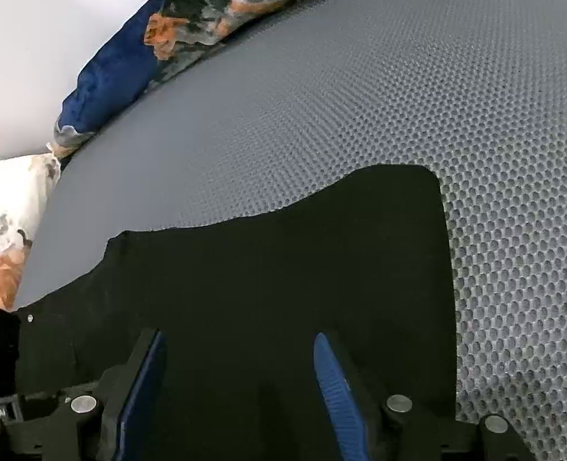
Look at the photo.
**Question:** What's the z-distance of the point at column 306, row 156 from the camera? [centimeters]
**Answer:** 24.8 cm

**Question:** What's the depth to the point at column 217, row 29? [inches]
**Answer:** 15.6 in

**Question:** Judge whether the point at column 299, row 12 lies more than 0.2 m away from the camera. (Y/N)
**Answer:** Y

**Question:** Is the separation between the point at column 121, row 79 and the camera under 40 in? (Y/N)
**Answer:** Y

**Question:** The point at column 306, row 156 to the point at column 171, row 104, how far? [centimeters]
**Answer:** 27.5 cm

